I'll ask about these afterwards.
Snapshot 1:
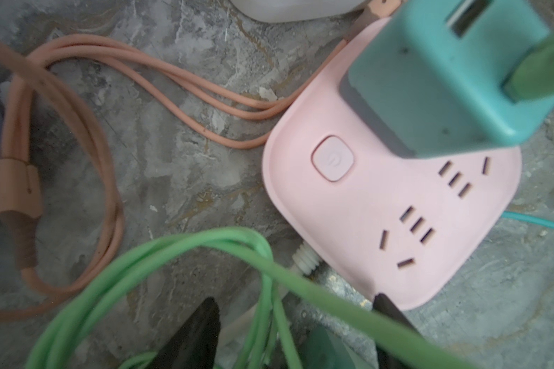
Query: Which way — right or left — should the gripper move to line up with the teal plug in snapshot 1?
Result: Right.
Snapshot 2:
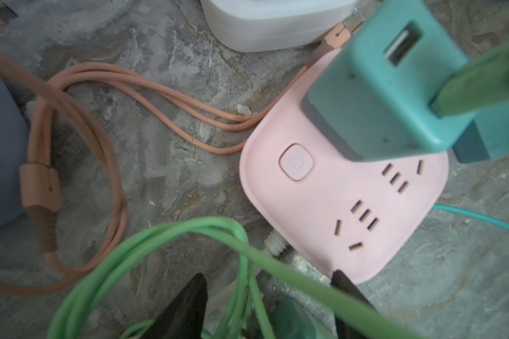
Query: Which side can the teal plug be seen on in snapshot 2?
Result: Right.
